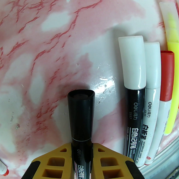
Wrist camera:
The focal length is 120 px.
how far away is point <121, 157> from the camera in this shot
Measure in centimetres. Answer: 6.9 centimetres
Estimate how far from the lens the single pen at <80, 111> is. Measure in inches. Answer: 2.5 inches
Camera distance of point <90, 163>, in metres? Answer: 0.082 metres
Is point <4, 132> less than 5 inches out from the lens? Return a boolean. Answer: True
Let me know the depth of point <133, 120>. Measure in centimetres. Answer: 7.7 centimetres
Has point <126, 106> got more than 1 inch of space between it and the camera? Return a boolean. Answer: True
